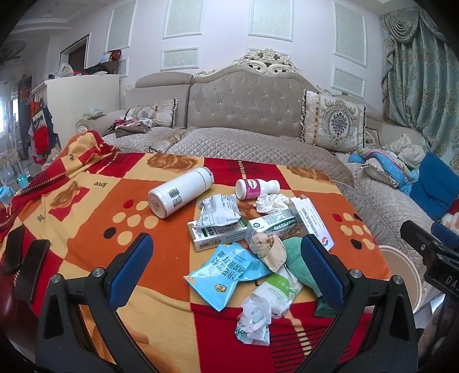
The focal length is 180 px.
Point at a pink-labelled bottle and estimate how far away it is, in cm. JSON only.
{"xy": [257, 188], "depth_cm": 41.2}
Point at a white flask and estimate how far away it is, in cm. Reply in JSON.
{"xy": [181, 195], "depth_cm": 35.5}
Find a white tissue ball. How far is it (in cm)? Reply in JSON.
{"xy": [271, 202], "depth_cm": 39.4}
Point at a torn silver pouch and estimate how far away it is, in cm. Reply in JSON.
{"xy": [219, 212], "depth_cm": 29.4}
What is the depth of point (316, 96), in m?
1.265
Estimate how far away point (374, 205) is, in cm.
82.8
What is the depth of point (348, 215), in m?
0.388
